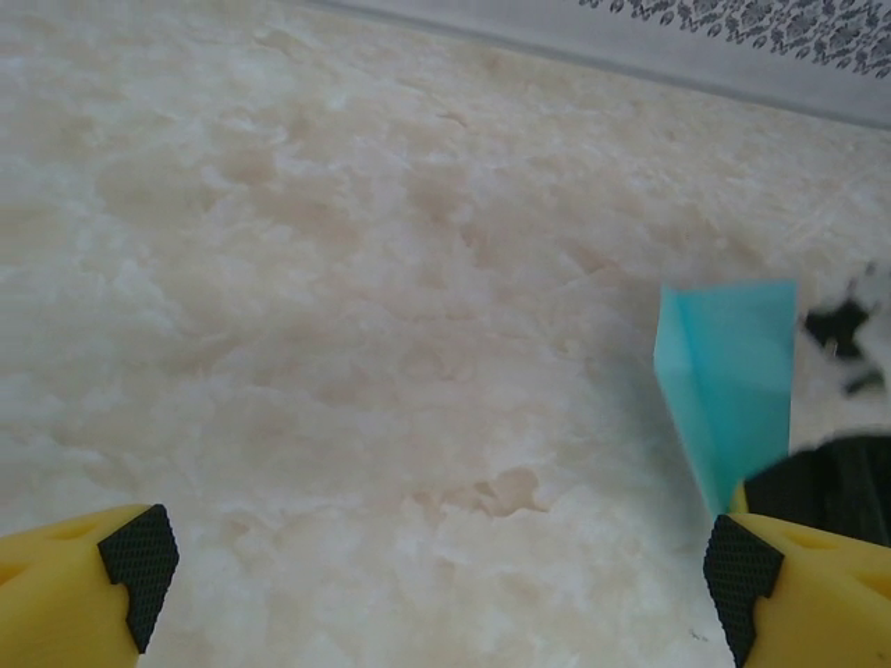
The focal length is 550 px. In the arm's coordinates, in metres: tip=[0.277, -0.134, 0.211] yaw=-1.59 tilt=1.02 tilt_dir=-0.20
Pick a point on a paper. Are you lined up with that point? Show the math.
Paper: pixel (726, 340)
Spot straight below the gripper: (318, 618)
Error right in the picture ≈ 0.206 m
Error up in the picture ≈ 0.143 m
Picture right, in the arm's axes = (cos(yaw), sin(yaw)) = (cos(-1.59), sin(-1.59)) = (-0.019, -1.000)
Picture up, in the arm's axes = (-sin(yaw), cos(yaw)) = (1.000, -0.019)
Move = error right × picture right + error up × picture up = 0.206 × (-0.019, -1.000) + 0.143 × (1.000, -0.019) = (0.139, -0.209) m
Goal = tip + move = (0.277, -0.134) + (0.139, -0.209) = (0.416, -0.343) m
Length of the move = √(0.139² + (-0.209)²) = 0.251 m
Lined up (within 0.02 m)? 0.251 ≥ 0.02, so no
